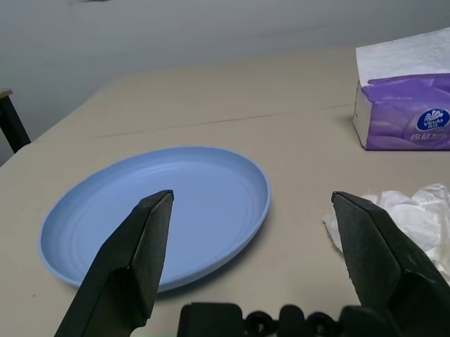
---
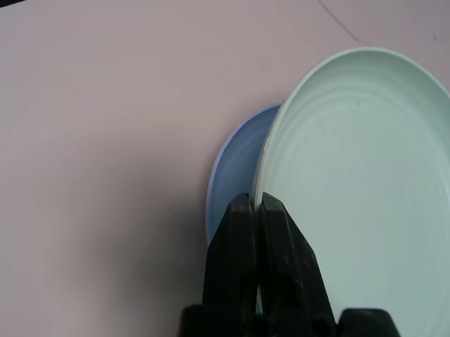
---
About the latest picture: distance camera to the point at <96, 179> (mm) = 170
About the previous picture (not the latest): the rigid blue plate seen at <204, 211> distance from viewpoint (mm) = 243
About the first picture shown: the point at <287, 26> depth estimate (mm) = 1246
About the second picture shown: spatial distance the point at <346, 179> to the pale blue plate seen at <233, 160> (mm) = 76
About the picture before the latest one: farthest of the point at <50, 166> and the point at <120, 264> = point at <50, 166>
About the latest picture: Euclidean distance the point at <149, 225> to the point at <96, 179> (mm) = 42
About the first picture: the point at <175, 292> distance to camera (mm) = 183
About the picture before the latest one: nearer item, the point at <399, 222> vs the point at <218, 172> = point at <399, 222>
